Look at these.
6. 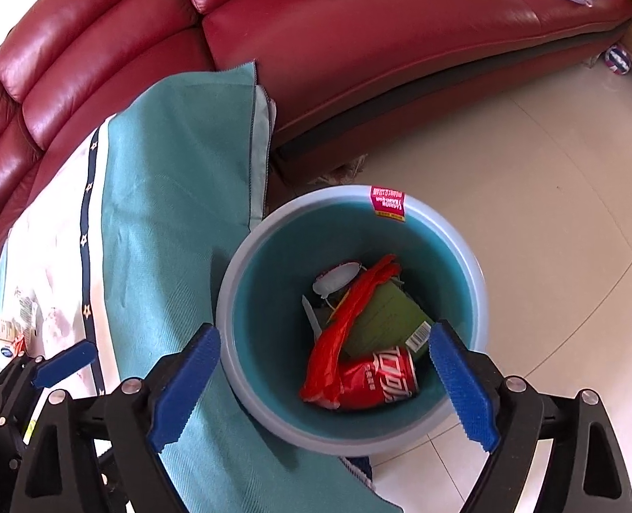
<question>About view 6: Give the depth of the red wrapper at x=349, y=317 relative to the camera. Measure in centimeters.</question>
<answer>28.2</answer>
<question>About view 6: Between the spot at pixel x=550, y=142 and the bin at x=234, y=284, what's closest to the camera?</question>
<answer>bin at x=234, y=284</answer>
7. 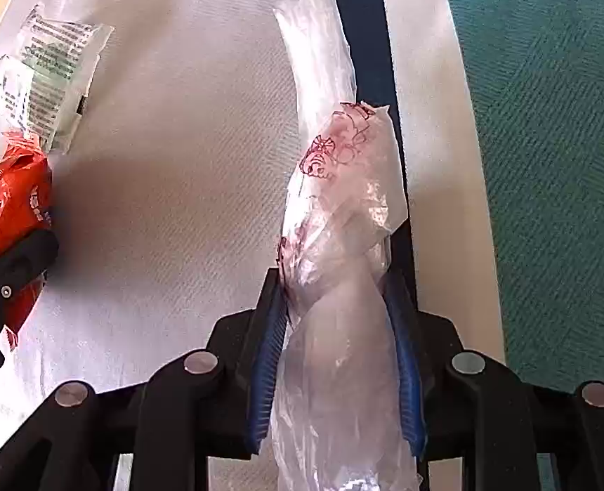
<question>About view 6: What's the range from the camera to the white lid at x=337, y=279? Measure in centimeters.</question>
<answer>37.8</answer>
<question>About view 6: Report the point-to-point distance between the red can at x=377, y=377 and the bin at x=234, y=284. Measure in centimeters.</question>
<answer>16.0</answer>
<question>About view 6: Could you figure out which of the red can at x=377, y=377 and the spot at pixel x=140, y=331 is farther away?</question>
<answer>red can at x=377, y=377</answer>
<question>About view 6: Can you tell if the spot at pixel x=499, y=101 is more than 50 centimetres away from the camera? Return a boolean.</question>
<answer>true</answer>
